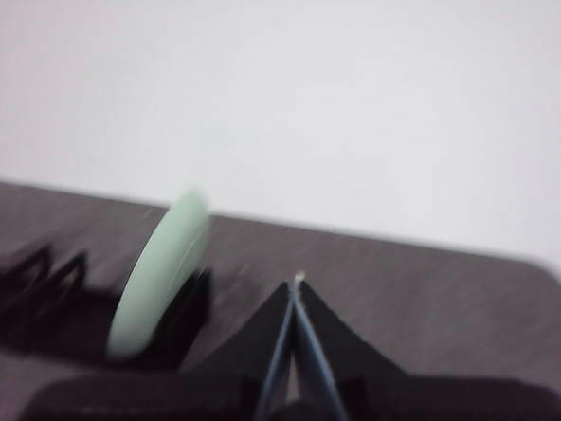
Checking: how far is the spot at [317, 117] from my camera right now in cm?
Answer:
Around 75.4 cm.
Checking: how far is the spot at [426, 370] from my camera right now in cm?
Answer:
Around 51.0 cm.
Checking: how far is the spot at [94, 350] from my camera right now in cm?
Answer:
Around 46.4 cm.
